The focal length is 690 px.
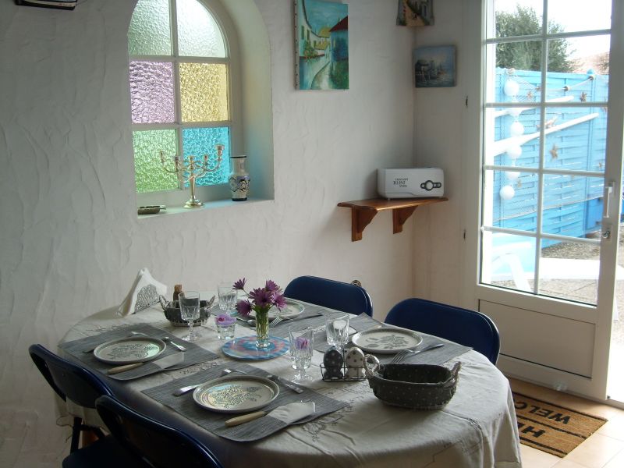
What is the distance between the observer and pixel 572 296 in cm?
348

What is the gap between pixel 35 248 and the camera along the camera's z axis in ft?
8.59

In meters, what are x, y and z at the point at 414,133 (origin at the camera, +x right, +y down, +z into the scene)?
(0.60, -0.59, 4.05)

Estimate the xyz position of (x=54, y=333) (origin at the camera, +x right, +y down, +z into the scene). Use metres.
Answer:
(-1.02, 0.39, 2.72)

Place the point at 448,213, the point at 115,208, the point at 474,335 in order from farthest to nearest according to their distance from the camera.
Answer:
the point at 448,213 > the point at 115,208 > the point at 474,335

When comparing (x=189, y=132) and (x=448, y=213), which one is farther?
(x=448, y=213)

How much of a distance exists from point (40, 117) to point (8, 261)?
21.8 inches

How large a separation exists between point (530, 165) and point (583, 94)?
441mm

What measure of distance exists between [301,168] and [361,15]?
0.90 meters

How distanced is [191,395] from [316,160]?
75.3 inches

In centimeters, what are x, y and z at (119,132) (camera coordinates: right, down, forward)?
(-78, -42, 280)

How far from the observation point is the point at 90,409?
2.08m

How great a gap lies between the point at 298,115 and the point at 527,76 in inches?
47.2

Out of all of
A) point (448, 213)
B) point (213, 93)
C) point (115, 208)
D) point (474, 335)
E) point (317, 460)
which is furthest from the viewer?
point (448, 213)

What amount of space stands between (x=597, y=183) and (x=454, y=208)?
0.83m

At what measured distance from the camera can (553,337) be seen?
3562mm

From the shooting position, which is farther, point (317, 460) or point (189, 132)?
point (189, 132)

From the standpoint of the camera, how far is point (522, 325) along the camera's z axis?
145 inches

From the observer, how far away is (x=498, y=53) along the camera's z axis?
3633 mm

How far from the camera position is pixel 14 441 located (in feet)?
8.75

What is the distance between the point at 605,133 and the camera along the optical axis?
325cm

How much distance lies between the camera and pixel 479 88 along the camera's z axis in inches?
145

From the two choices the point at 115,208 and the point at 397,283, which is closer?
the point at 115,208
